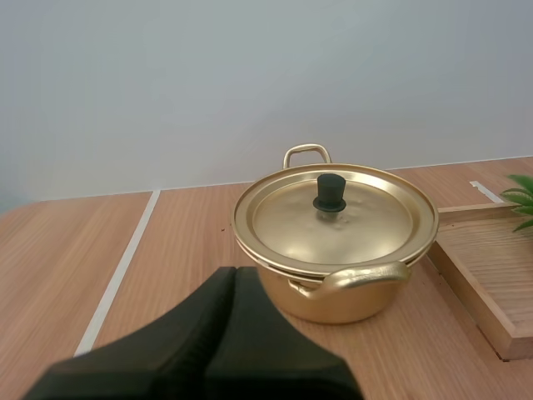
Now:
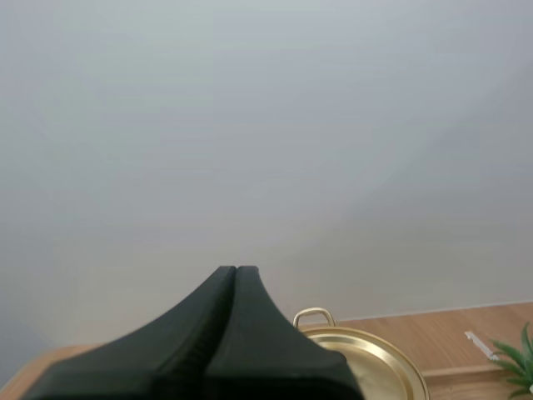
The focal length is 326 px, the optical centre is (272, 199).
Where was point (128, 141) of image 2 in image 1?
out of view
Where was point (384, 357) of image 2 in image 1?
[389, 189]
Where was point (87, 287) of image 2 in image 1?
[46, 133]
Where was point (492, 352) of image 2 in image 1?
[497, 197]
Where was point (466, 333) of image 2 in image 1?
[471, 182]
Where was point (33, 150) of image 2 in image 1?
out of view
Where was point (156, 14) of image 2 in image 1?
out of view
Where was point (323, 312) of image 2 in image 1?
[318, 148]
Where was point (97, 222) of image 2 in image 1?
[40, 46]
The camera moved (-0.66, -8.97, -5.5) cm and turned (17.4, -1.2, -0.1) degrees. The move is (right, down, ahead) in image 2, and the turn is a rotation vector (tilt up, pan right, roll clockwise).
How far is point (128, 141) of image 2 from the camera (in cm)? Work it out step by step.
In image 1: out of view, so can't triangulate
Depth ~ 43.0 cm
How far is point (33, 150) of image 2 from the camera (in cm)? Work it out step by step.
In image 1: out of view, so can't triangulate
Depth ~ 42.7 cm
